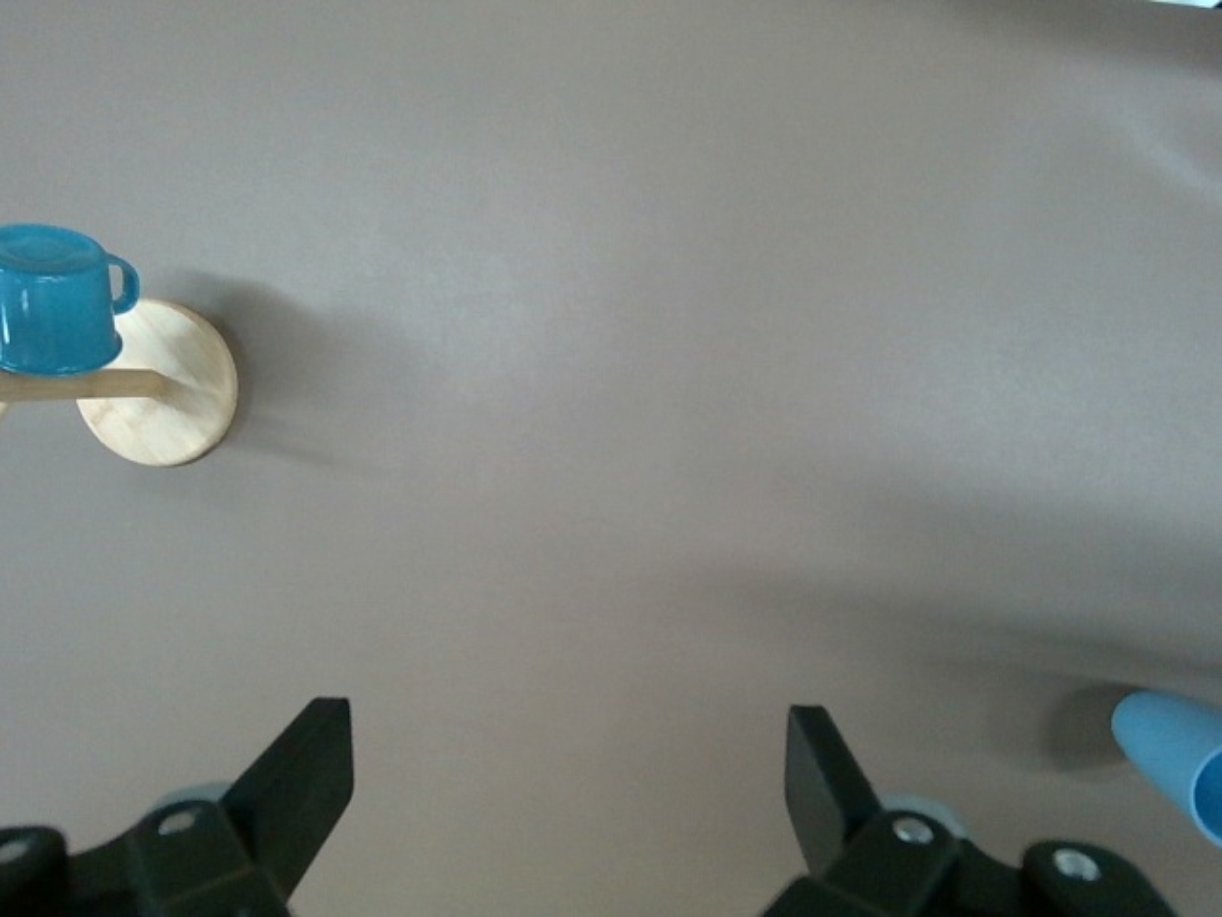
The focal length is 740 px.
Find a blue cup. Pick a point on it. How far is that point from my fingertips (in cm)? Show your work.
Where the fingertips would meet: at (570, 746), depth ≈ 16.4 cm
Blue cup: at (62, 306), depth ≈ 43.5 cm
Forward = object depth − fingertip depth = 43.5 − 16.4 = 27.1 cm
Right of the fingertips ≈ -31.9 cm
Down from the fingertips ≈ -15.7 cm
Total distance = √(forward² + right² + down²) = √(27.1² + (-31.9)² + (-15.7)²) = 44.7 cm
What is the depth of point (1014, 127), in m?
0.536
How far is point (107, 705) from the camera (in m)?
0.627
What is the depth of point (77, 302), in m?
0.440
